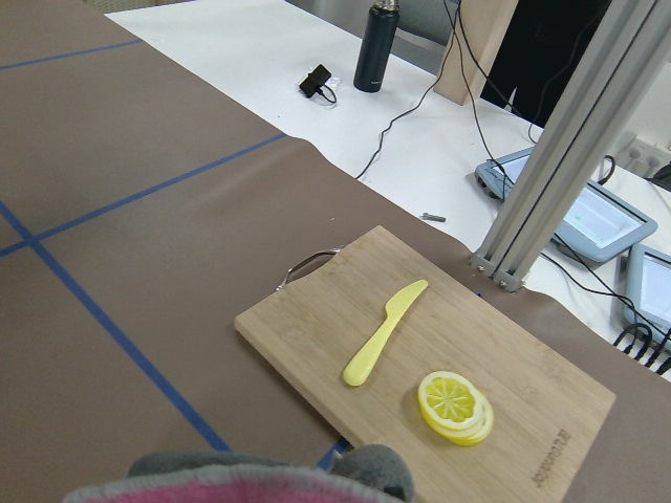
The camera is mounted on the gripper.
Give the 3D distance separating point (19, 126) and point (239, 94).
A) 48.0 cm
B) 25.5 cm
A
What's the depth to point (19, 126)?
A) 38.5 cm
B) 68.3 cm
B
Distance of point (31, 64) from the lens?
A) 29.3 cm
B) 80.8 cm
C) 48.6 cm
B
